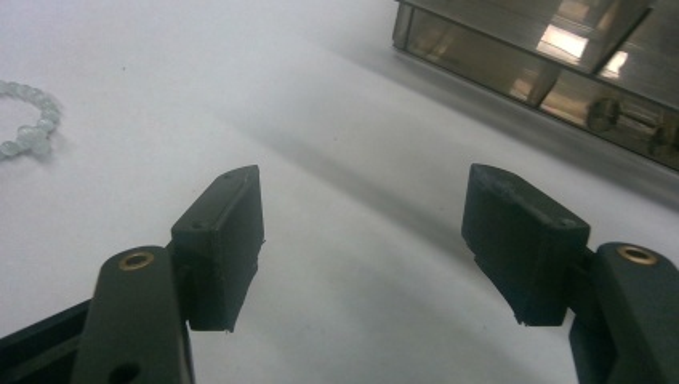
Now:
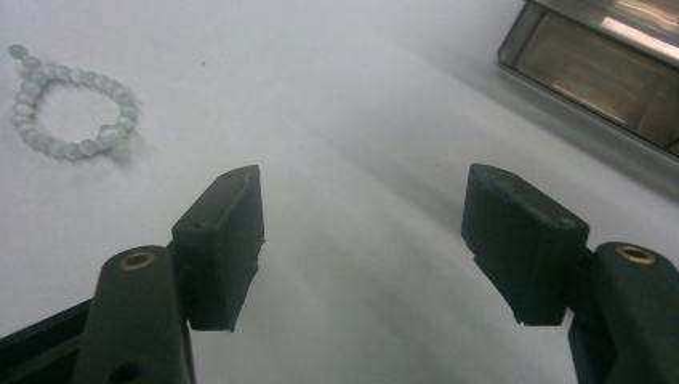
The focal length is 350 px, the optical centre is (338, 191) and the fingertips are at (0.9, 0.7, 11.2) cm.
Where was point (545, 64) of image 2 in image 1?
[430, 44]
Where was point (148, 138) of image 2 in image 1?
[69, 137]
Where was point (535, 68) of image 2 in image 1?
[424, 48]
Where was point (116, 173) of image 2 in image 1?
[38, 170]
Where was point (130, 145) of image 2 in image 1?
[52, 144]
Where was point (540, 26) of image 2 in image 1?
[415, 15]
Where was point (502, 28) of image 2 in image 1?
[390, 17]
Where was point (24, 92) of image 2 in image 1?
out of view
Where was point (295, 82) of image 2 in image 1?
[210, 78]
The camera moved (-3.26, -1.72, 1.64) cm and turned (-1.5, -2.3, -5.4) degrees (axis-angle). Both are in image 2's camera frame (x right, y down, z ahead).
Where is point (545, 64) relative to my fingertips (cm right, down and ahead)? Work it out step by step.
Match in image 1: (430, 44)
Lens distortion: small
With the camera's turn undone = (430, 44) rotated by (1.5, 2.3, 5.4) degrees = (461, 41)
Parallax in x = 461 - 545 = -84 px
Pixels from centre = 461 - 338 = 123 px
Depth = (focal length · move right - pixels from centre · move ahead) / parallax = (350 · (-3.26) - 123 · 1.64) / (-84) = (-1141 - 201.72) / (-84) = -1342.72 / (-84) = 16.0 cm
Right of the camera ≈ 9.6 cm
Down from the camera ≈ -5.9 cm
Offset = (right, down, depth) - fingertips = (9.6, -5.9, 16.0) - (0.9, 0.7, 11.2) = (8.7, -6.6, 4.8) cm
Between the fingers? no
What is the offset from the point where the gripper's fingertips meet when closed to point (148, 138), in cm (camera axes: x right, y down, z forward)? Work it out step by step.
Match in image 1: (69, 137)
Lens distortion: small
With the camera's turn undone = (69, 137) rotated by (1.5, 2.3, 5.4) degrees = (96, 105)
Parallax in x = 96 - 148 = -52 px
Pixels from centre = 96 - 338 = -242 px
Depth = (focal length · move right - pixels from centre · move ahead) / parallax = (350 · (-3.26) - (-242) · 1.64) / (-52) = (-1141 - (-396.88)) / (-52) = -744.12 / (-52) = 14.3 cm
Right of the camera = (x - centre x) · depth / focal length = (148 - 338) · 14.3 / 350 = -7.8 cm
Down from the camera = (y - centre y) · depth / focal length = (138 - 191) · 14.3 / 350 = -2.2 cm
Offset = (right, down, depth) - fingertips = (-7.8, -2.2, 14.3) - (0.9, 0.7, 11.2) = (-8.7, -2.9, 3.1) cm
Between the fingers? no
